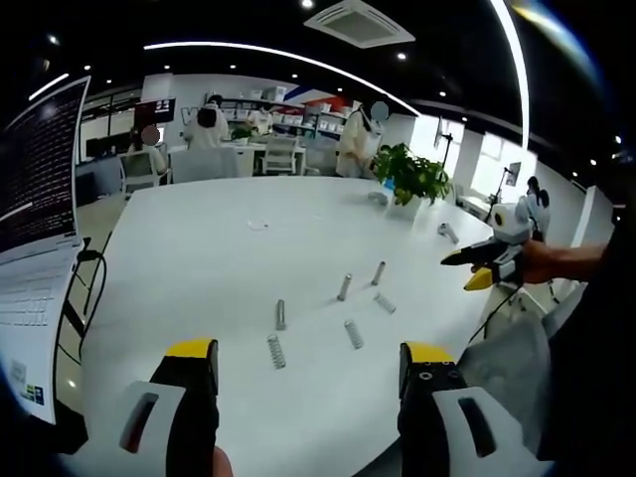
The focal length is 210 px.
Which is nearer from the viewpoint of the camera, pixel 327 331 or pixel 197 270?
pixel 327 331

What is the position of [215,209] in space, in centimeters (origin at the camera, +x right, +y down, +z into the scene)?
(-34.2, -13.4, 66.9)

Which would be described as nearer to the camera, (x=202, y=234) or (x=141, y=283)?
(x=141, y=283)

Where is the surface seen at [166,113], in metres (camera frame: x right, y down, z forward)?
(-2.045, -1.869, 1.938)

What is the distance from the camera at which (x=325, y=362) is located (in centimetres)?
27.6

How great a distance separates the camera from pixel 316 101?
4956 millimetres

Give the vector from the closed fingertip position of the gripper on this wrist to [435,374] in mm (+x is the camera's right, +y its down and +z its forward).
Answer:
(52, -2, -46)

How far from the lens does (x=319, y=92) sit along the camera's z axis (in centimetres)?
483.1

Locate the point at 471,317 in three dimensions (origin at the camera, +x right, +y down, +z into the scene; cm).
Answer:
(39.2, 17.3, 38.9)

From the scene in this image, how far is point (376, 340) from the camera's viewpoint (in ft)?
1.056

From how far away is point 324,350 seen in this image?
294 mm

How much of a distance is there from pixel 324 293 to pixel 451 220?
1.177 meters

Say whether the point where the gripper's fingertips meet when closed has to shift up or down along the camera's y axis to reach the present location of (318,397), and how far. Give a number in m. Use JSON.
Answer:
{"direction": "down", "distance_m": 0.138}

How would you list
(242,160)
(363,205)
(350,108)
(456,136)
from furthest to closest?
(350,108), (456,136), (242,160), (363,205)

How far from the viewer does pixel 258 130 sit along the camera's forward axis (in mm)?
3845

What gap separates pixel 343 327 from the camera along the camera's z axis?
340 mm

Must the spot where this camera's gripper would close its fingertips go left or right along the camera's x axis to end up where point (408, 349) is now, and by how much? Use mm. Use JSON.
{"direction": "right", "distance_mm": 47}

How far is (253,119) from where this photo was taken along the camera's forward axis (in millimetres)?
3769

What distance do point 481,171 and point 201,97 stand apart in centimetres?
723.2

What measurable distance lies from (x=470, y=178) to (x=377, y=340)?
5.722 m

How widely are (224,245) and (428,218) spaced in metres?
1.043

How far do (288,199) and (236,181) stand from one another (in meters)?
0.356

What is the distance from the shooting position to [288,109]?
4.778 metres

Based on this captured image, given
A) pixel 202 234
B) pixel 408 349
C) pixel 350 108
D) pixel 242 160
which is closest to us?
pixel 408 349

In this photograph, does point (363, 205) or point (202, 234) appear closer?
point (202, 234)

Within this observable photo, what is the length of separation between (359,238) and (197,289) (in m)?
0.489

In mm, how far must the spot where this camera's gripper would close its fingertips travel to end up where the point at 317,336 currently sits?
218
